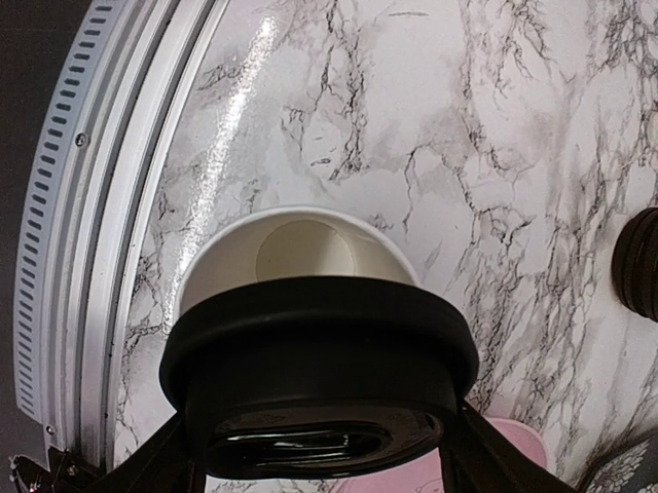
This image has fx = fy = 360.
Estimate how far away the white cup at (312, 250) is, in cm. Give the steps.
Actual size ≈ 12.3 cm
Opposite edges: (189, 268), (390, 240)
Apparent size = √((390 − 189)² + (268 − 240)²) = 203 px
Depth = focal length × actual size ÷ apparent size = 360 × 12.3 ÷ 203 = 21.8 cm
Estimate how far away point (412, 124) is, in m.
0.214
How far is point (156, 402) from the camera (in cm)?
23.7
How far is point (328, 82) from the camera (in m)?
0.211
